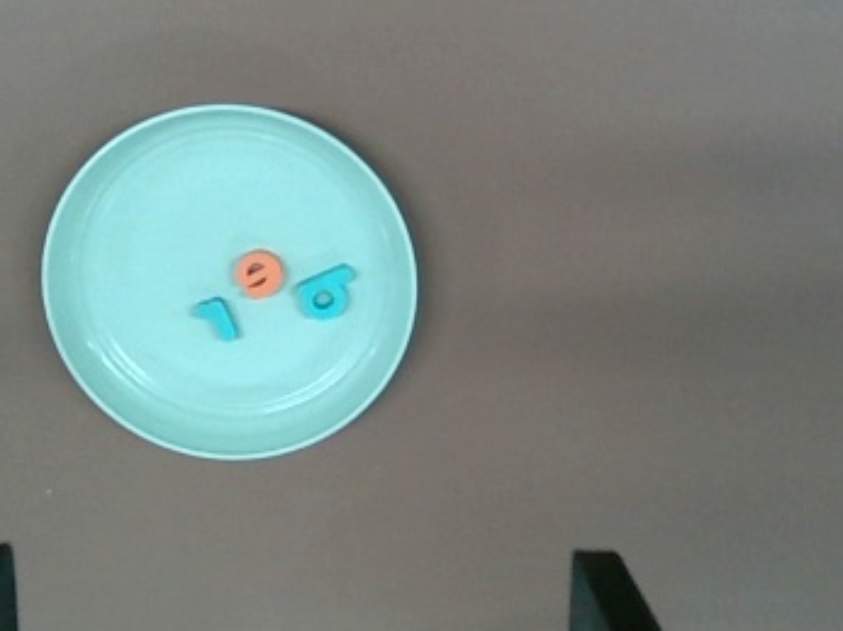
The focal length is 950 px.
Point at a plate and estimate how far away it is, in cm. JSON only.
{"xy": [230, 266], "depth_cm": 52.0}
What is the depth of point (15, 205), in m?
0.515
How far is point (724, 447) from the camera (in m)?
0.559
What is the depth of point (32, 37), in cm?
49.2
